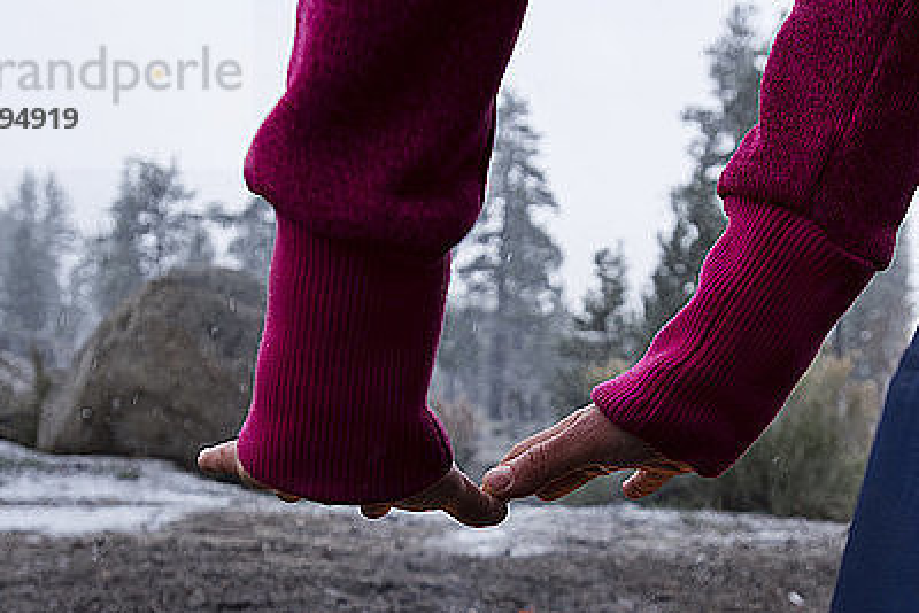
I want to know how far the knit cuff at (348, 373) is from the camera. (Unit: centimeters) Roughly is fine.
85 cm
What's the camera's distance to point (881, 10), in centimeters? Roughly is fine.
90 cm
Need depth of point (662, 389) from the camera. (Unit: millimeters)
891 mm
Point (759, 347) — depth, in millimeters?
905 mm
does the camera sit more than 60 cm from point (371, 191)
Yes
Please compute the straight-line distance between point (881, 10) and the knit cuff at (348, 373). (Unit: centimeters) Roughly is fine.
31 cm
